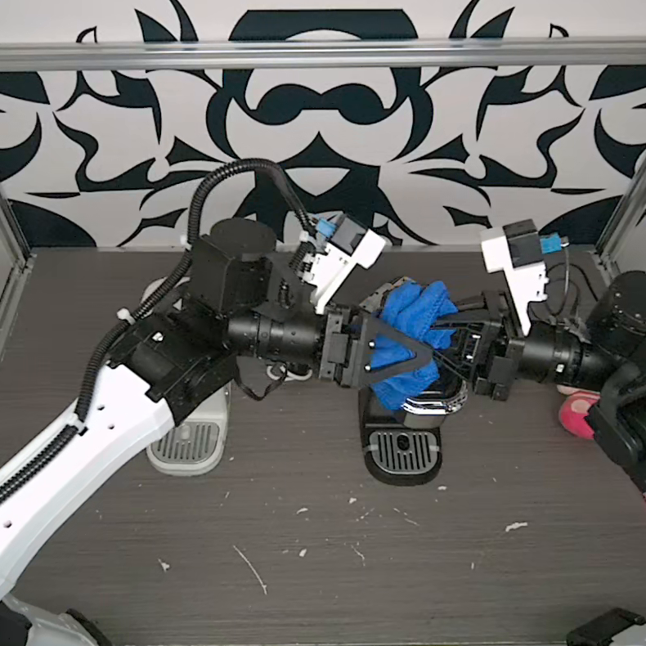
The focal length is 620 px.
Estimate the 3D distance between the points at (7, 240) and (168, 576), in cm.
72.3
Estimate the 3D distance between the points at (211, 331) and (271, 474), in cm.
46.5
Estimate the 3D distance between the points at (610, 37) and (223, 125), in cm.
62.0
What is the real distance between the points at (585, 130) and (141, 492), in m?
0.940
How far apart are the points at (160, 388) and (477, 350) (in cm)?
27.4
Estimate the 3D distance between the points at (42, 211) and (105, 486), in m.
0.838
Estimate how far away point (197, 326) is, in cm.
53.4
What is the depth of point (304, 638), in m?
0.796
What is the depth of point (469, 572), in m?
0.846
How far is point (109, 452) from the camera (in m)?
0.456
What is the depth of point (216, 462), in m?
0.929
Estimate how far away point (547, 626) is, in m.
0.797
